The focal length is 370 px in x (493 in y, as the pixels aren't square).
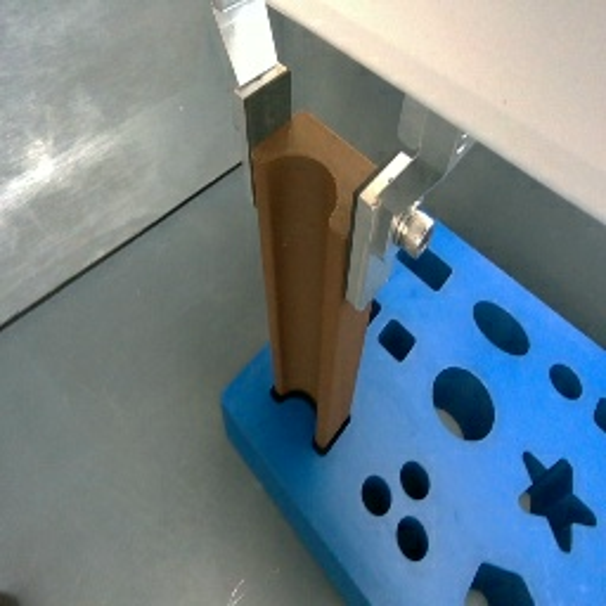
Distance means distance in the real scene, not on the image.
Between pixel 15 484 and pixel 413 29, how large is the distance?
332 millimetres

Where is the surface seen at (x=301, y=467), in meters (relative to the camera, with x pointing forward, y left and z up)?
(0.232, -0.004, -0.078)

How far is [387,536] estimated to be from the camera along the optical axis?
215mm

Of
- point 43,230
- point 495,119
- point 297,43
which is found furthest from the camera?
point 297,43

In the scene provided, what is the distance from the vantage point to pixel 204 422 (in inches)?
11.66

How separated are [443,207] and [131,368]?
1.066ft

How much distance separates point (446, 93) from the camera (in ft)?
0.24

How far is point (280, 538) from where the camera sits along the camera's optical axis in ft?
0.85

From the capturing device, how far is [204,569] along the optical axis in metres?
0.25

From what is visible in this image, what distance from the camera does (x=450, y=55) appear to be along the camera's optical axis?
2.78 inches

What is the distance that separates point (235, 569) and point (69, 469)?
0.452 feet

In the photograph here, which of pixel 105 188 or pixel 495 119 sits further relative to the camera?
pixel 105 188

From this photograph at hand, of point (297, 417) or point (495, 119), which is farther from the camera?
point (297, 417)

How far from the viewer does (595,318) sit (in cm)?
31.9

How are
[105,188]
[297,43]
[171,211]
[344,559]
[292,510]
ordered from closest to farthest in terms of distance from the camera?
1. [344,559]
2. [292,510]
3. [105,188]
4. [171,211]
5. [297,43]

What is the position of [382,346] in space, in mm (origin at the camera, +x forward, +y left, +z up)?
(277, -65, -25)

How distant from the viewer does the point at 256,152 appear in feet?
0.45

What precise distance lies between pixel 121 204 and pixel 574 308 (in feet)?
1.43

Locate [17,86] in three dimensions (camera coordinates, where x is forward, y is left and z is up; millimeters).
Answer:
(334, 254, 148)

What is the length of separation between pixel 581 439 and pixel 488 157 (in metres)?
0.19

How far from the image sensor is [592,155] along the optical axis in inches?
2.40

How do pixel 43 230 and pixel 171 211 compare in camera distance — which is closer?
pixel 43 230

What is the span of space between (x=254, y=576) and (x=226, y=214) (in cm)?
27.1
